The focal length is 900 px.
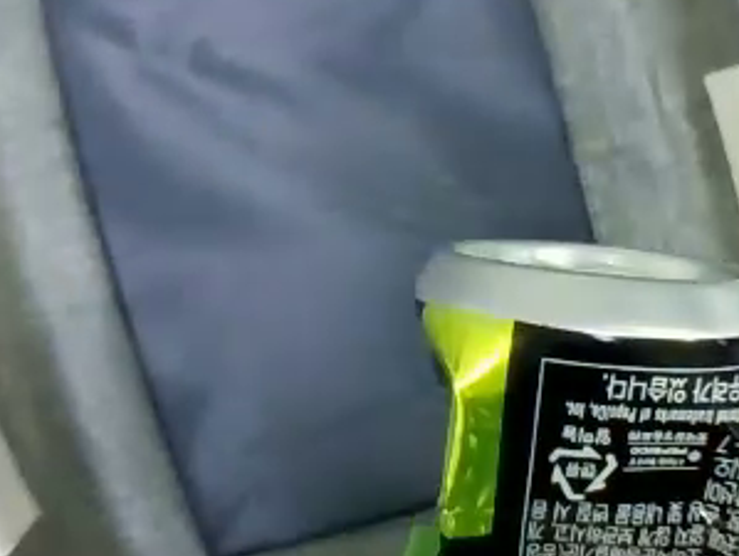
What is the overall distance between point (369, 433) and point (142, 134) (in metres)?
0.125

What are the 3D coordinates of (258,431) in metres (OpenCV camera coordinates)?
(-0.038, 0.050, 0.294)

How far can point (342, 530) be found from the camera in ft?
0.973

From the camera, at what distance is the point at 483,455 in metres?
0.107

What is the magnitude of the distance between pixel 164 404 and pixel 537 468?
206 millimetres

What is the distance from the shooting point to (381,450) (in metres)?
0.300

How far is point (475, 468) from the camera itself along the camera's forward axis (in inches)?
4.23

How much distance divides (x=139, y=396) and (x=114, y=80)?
0.340 ft

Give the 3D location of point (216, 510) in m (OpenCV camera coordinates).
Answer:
(-0.053, 0.077, 0.292)

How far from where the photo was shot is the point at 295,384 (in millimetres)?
296

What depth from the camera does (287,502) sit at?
11.60 inches

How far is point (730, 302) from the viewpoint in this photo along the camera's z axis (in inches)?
4.03

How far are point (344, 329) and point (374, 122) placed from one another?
0.070m

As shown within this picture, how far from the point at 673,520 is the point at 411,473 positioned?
203mm

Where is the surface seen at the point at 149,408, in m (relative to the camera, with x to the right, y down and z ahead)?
(-0.073, 0.042, 0.287)

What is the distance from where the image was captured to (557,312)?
0.102 m

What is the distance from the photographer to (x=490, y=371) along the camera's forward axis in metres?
0.106
